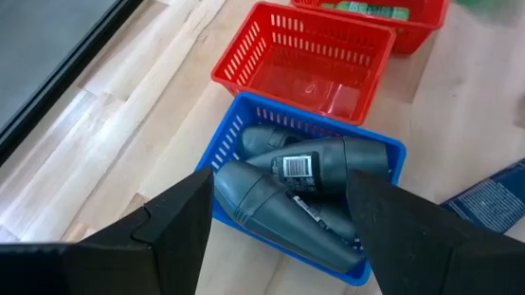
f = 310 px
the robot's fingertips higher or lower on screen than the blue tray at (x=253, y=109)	Lower
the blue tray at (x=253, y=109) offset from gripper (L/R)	Left 1 cm
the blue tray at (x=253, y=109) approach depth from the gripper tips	19 cm
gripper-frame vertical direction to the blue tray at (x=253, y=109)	Down
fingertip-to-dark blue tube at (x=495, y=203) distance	24 cm
